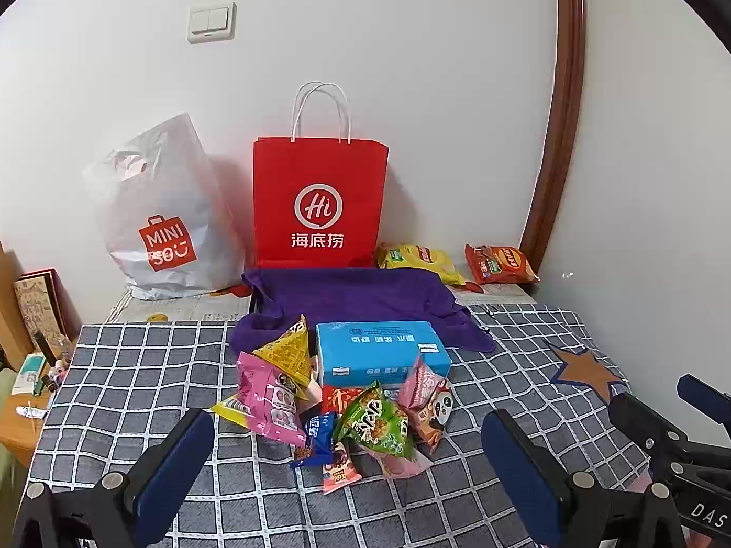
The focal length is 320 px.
The direct distance between the red paper bag located at [317, 191] and the purple towel located at [329, 294] works out to 187 mm.
From the camera's viewpoint, the closer of the orange chip bag located at [491, 264] and the purple towel located at [329, 294] is the purple towel.
From the orange chip bag located at [491, 264] to the yellow chip bag located at [436, 261] it is 153 mm.
Of the blue tissue box located at [358, 354] and the red paper bag located at [317, 191], the one sitting further away is the red paper bag.
From the viewpoint of this photo, the yellow chip bag located at [436, 261] is 680 mm away.
